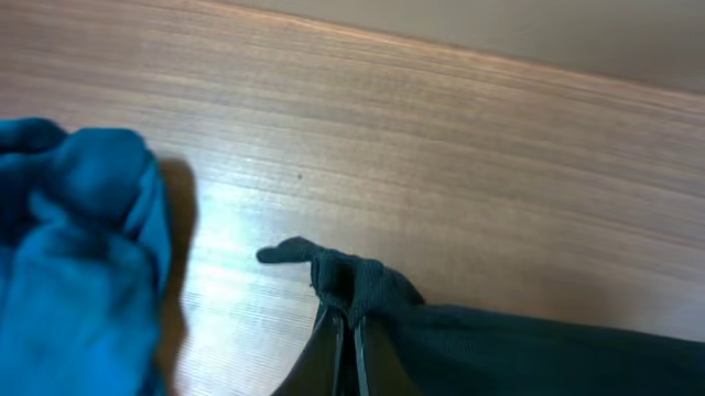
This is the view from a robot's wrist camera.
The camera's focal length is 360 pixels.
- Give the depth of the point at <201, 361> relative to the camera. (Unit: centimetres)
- about 26.4 centimetres
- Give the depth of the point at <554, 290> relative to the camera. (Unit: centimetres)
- about 26.8 centimetres
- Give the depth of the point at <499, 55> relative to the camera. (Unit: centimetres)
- about 32.6 centimetres
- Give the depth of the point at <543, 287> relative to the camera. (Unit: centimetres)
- about 26.9 centimetres
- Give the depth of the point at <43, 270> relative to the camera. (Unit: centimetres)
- about 22.4 centimetres
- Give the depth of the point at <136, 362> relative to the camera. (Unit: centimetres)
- about 23.7 centimetres
